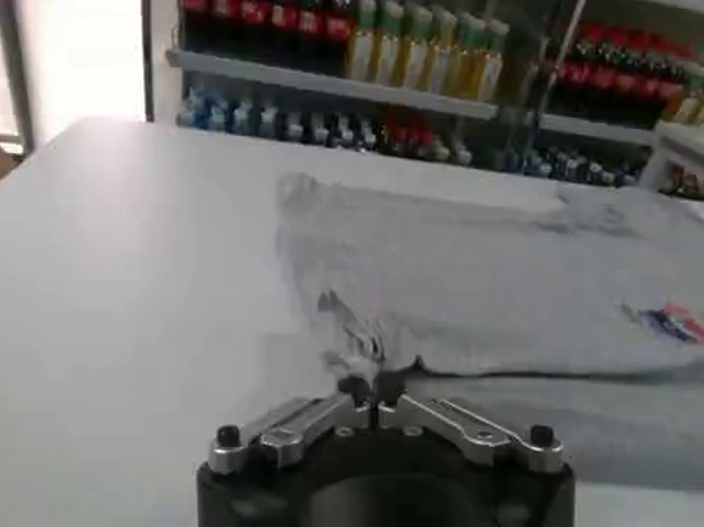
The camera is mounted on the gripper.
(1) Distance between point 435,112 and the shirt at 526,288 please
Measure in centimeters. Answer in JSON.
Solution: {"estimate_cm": 123.5}
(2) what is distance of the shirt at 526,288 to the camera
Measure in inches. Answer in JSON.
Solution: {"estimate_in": 14.1}
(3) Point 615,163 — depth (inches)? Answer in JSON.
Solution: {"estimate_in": 61.6}
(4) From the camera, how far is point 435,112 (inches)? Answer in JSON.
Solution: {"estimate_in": 58.4}
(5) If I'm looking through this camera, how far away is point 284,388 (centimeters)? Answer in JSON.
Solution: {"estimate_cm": 24.4}
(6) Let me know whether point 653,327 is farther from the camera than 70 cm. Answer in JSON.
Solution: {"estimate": false}
